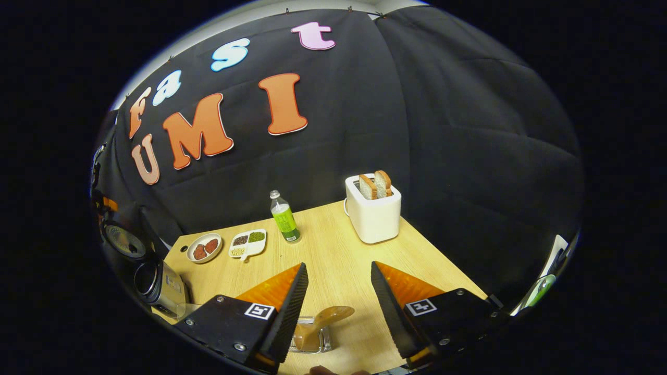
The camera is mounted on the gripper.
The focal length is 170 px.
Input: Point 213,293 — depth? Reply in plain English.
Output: From the lens, point 213,293 is about 31.5 centimeters away.
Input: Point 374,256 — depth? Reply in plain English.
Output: From the lens, point 374,256 is about 41.6 centimeters away.
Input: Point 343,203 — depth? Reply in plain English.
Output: From the lens, point 343,203 is about 72.4 centimeters away.
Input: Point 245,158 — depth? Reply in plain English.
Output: From the lens, point 245,158 is about 61.6 centimeters away.
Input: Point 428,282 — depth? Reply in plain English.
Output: From the lens, point 428,282 is about 28.8 centimeters away.
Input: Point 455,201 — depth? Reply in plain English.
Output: From the lens, point 455,201 is about 57.9 centimeters away.
